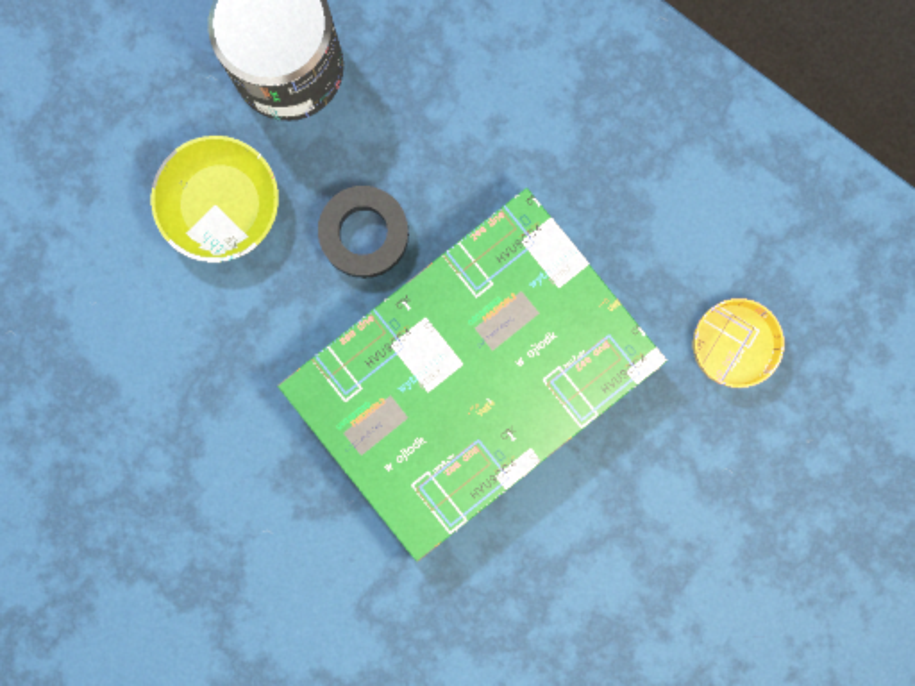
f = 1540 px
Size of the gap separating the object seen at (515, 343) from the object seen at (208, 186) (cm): 8
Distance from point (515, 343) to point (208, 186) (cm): 23
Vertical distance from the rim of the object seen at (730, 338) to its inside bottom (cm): 2
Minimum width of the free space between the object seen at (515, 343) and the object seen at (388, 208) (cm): 2
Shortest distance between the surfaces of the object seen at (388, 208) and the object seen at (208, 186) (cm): 3
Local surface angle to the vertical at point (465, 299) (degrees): 90
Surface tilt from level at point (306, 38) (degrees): 0
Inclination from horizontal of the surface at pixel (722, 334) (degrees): 0
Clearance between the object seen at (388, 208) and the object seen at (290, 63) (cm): 6
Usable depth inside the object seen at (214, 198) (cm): 2
